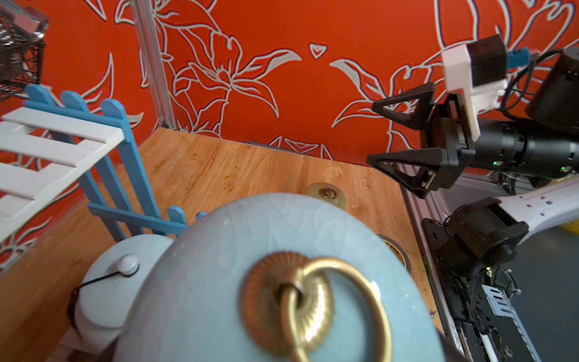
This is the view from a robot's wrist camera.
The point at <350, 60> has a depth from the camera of 568 millimeters.
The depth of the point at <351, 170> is 651 millimeters.
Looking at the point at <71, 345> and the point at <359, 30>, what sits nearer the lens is the point at <71, 345>.
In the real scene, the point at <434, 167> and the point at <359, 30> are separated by 401 millimeters, point to point.
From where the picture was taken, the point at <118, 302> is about 234 millimeters away.
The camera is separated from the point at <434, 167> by 268 millimeters.
